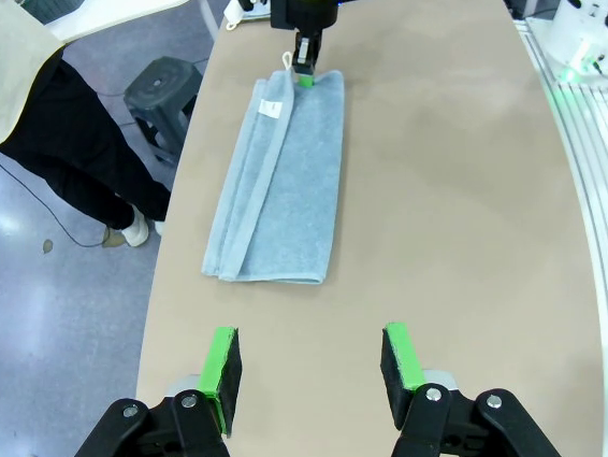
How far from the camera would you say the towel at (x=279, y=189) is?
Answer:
0.528 metres
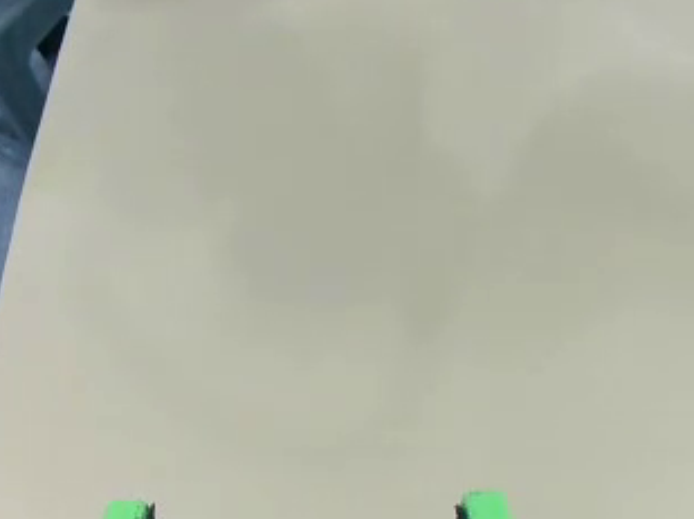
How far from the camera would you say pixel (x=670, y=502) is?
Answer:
0.420 metres
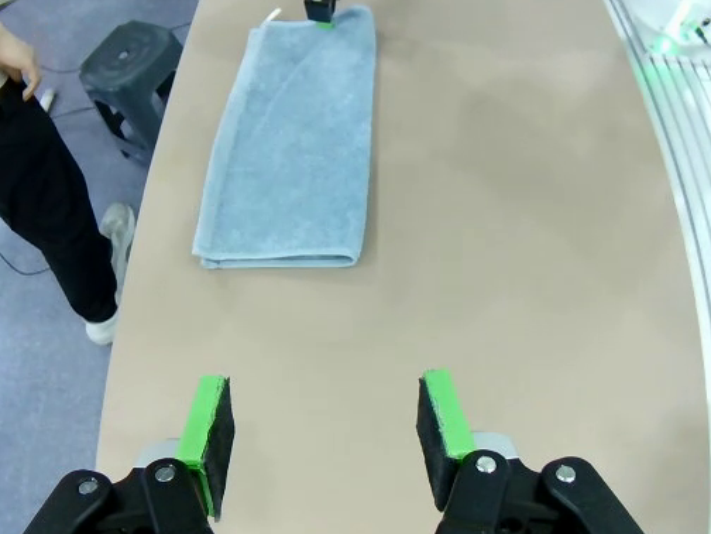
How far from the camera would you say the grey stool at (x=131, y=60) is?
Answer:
1.288 metres
